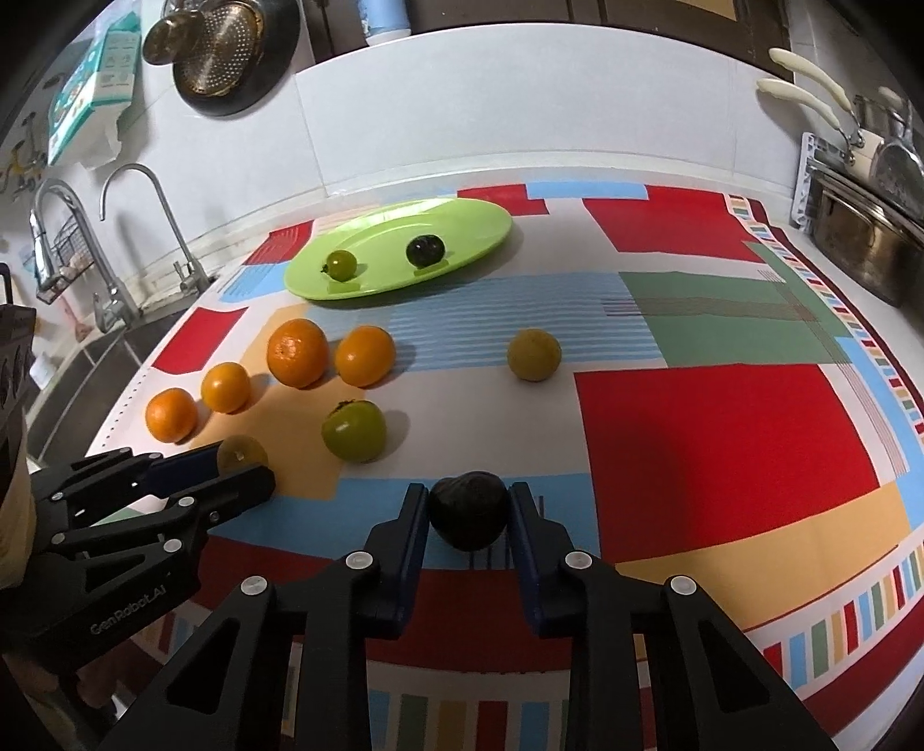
> If a sonar at the camera pinged, whose echo would come back last, the yellow fruit seen at (534, 353) or the dark green fruit seen at (466, 506)?
the yellow fruit
> Sweeping upward from the bottom border of the picture, would the yellow fruit seen at (534, 353) be reached before the dark green fruit seen at (466, 506)?
no
